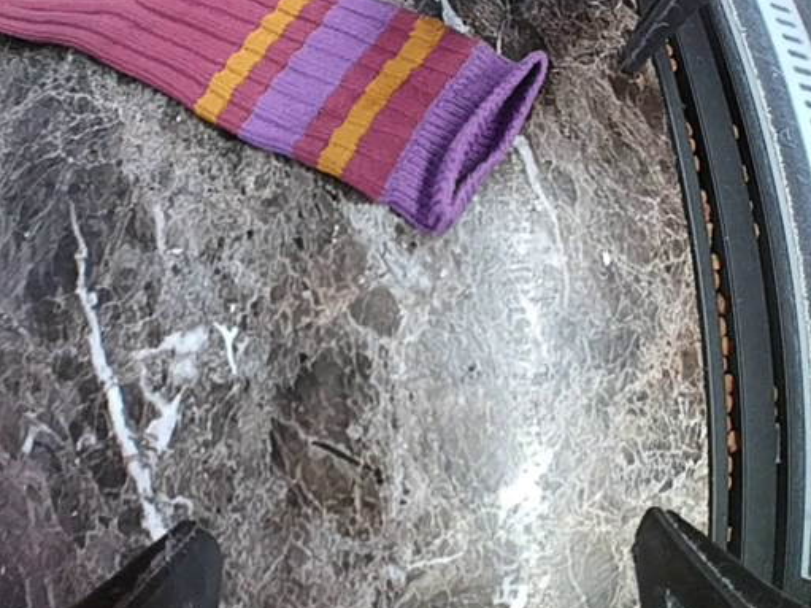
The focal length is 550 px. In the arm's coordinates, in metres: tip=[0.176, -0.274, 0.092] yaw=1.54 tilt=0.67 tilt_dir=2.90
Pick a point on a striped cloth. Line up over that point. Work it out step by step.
Striped cloth: at (354, 86)
Going straight down, the gripper lands at: (389, 484)
Offset right in the image ≈ -0.013 m
Offset up in the image ≈ 0.138 m
Image right, in the arm's axes = (cos(yaw), sin(yaw)) = (cos(1.54), sin(1.54)) = (0.031, 1.000)
Image up, in the arm's axes = (-sin(yaw), cos(yaw)) = (-1.000, 0.031)
Move = offset right * image right + offset up * image up = -0.013 * (0.031, 1.000) + 0.138 * (-1.000, 0.031) = (-0.138, -0.009) m
New position = tip + move = (0.176, -0.274) + (-0.138, -0.009) = (0.038, -0.283) m
Length of the move = sqrt((-0.138)^2 + (-0.009)^2) = 0.138 m
Lined up to begin with (within 0.02 m)? 0.138 >= 0.02, so no
